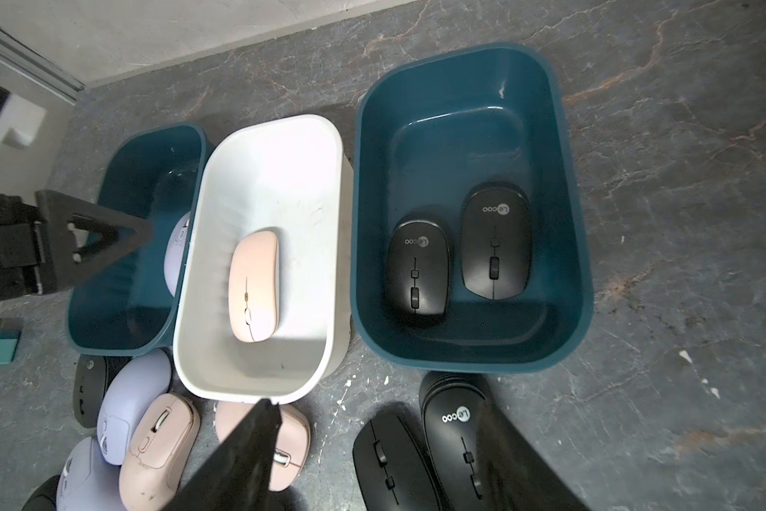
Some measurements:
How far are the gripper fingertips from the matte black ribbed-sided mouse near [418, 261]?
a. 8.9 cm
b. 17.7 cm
b. 17.7 cm
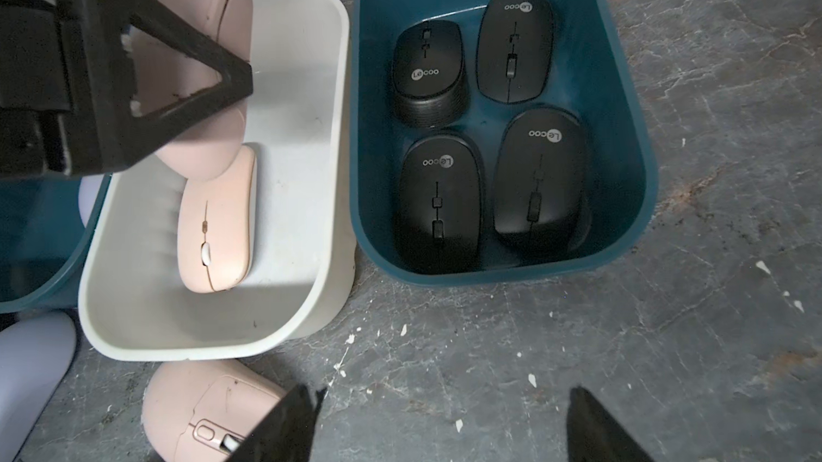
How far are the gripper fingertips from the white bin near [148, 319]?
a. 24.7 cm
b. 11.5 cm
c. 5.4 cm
a. 24.7 cm
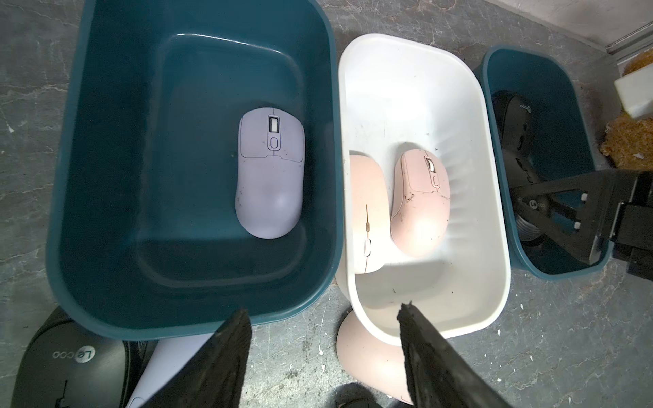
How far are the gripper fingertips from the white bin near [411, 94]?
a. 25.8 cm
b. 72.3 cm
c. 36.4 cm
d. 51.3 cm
a. 25.8 cm
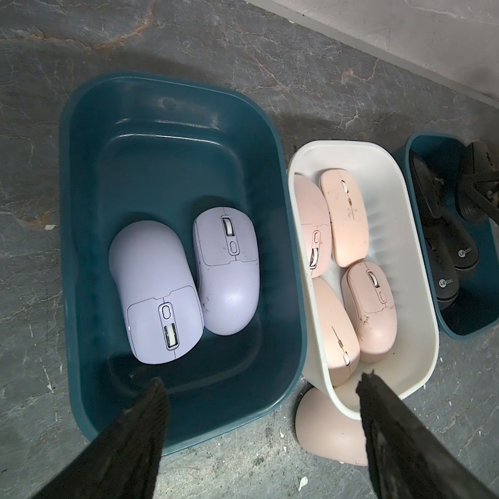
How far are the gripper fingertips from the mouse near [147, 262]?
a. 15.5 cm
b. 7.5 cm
a. 15.5 cm
